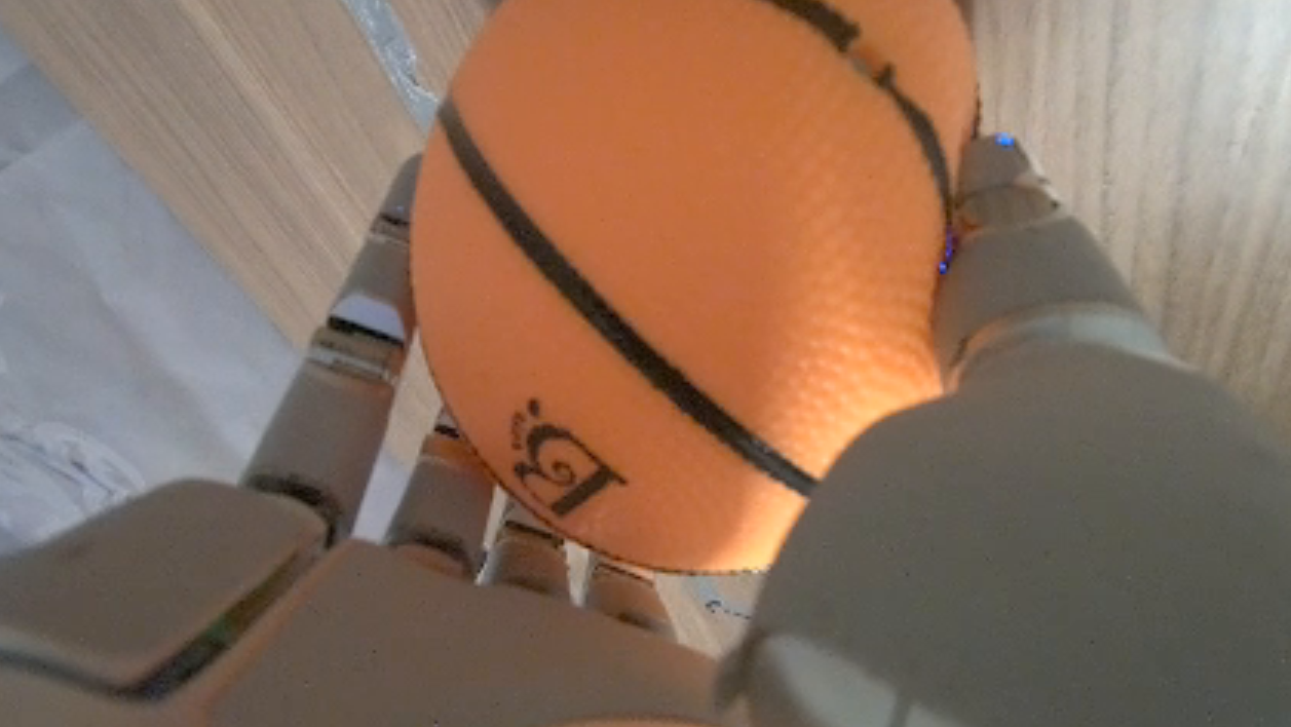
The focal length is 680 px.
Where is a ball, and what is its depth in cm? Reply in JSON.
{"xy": [679, 217], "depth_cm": 9.1}
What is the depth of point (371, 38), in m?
0.237
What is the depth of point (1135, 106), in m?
0.148
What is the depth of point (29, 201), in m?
0.368
